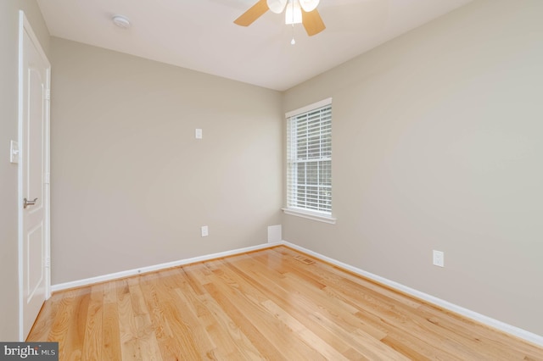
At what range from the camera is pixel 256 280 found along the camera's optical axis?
2615mm

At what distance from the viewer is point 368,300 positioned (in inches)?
86.1

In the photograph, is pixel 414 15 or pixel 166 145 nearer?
pixel 414 15

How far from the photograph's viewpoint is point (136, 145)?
275cm

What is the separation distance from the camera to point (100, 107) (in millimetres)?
2555

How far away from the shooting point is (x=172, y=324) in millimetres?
1845

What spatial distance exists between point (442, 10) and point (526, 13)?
547mm

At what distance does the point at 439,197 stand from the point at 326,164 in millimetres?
1431

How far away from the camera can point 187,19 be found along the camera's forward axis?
2.11 metres

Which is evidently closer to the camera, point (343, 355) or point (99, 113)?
point (343, 355)

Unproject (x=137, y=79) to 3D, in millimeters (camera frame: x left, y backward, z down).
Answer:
(1563, -2752, -1178)

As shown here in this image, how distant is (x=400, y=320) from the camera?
6.16ft

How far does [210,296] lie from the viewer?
7.49 feet

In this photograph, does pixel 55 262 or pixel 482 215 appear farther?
pixel 55 262

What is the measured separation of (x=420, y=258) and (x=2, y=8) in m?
3.42

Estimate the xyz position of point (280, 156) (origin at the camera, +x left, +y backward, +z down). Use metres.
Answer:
(-0.15, -3.94, -0.40)

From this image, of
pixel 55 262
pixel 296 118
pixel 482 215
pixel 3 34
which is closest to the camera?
pixel 3 34

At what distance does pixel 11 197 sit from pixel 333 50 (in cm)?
297

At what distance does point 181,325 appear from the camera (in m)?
1.83

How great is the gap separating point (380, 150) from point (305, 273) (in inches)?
64.7

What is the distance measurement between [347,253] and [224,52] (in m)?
2.76

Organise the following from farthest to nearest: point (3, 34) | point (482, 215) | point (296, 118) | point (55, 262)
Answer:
1. point (296, 118)
2. point (55, 262)
3. point (482, 215)
4. point (3, 34)

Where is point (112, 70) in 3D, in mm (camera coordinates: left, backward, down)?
(1754, -2611, -1212)
